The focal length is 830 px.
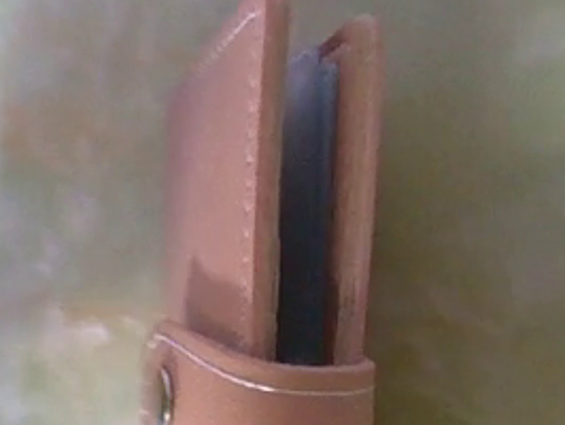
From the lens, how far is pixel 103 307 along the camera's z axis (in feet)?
0.685

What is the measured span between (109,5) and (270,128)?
12.7 centimetres

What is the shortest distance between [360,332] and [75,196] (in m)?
0.143

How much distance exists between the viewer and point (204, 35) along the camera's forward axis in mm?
177

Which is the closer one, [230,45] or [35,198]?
[230,45]

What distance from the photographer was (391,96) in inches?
5.41

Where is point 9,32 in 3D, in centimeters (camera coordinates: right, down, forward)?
(-8.5, -5.5, 25.8)

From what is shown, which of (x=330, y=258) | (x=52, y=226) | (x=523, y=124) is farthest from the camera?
(x=52, y=226)

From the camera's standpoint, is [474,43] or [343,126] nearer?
[343,126]

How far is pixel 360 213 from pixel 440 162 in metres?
0.037

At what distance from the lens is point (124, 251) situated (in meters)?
0.201

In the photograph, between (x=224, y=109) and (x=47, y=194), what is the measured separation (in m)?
0.142

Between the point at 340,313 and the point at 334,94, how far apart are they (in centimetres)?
2.6

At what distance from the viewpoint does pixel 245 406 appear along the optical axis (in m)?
0.090

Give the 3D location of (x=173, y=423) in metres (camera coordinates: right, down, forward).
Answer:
(-0.014, 0.027, 0.102)

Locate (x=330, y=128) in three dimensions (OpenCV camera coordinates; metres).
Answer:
(0.006, -0.010, 0.102)

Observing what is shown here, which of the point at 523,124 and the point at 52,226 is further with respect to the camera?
the point at 52,226

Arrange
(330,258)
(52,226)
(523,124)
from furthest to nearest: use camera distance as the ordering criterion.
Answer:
(52,226) → (523,124) → (330,258)

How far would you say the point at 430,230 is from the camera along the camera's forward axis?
0.130m

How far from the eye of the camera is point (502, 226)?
0.395 feet

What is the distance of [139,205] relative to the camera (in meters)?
0.196

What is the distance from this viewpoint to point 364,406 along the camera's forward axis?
0.299 feet

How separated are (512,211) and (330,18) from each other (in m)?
0.051
